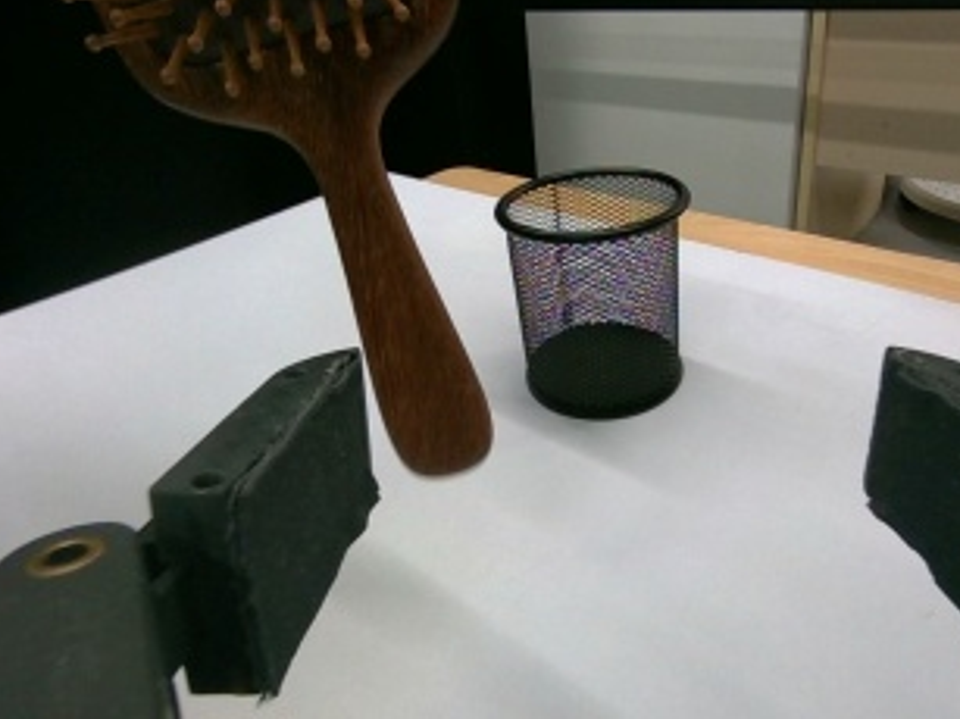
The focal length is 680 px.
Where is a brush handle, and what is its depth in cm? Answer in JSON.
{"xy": [423, 373], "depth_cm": 18.7}
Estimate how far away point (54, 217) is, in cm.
92.5
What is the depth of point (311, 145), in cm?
16.5
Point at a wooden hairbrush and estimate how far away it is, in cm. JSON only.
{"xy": [279, 51], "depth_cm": 15.5}
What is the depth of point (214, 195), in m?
1.070
